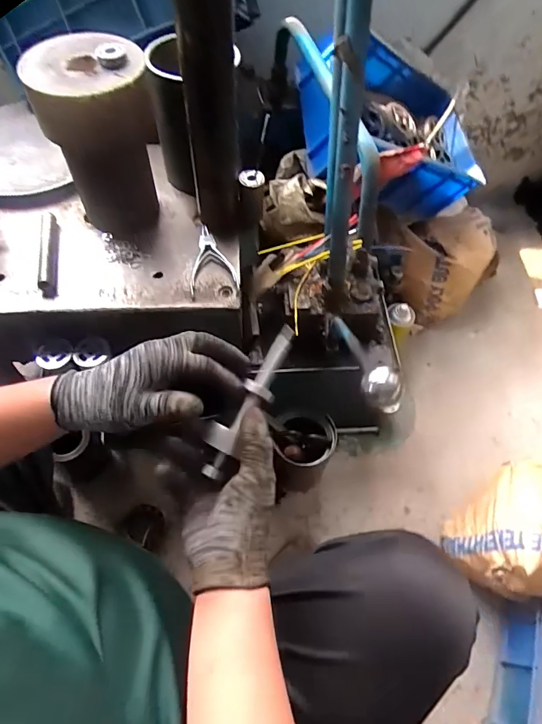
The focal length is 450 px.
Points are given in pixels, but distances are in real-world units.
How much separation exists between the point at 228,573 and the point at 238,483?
70 millimetres

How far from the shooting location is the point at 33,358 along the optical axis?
66.1 centimetres

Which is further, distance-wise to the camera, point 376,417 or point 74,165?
point 376,417

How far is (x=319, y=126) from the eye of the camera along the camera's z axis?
1045 mm

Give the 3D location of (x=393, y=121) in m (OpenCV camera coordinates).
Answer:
(0.241, -0.472, 0.883)

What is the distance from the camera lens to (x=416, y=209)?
103.4 cm

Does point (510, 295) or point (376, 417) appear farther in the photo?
point (510, 295)

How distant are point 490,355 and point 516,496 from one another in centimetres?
43.1

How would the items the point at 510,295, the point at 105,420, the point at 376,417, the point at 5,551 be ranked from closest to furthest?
the point at 5,551, the point at 105,420, the point at 376,417, the point at 510,295

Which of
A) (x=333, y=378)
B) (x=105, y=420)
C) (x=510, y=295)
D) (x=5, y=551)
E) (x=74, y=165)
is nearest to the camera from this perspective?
(x=5, y=551)

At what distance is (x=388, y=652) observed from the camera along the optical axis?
0.373 m

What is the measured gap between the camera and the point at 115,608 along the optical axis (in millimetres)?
349

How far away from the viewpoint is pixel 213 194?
710 millimetres

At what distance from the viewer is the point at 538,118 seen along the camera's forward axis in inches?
47.95

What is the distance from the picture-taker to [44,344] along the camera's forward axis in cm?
66.6

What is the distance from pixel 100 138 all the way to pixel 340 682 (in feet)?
1.996

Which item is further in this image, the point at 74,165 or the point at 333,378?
the point at 333,378

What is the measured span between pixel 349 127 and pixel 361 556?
0.492 m

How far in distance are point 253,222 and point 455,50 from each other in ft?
2.367

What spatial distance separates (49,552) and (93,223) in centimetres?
52.7

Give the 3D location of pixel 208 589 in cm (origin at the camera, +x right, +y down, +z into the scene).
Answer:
(-5.0, 18.2, 35.9)

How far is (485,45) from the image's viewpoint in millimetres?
1039

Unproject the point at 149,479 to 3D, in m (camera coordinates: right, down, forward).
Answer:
(-0.261, 0.253, 0.964)
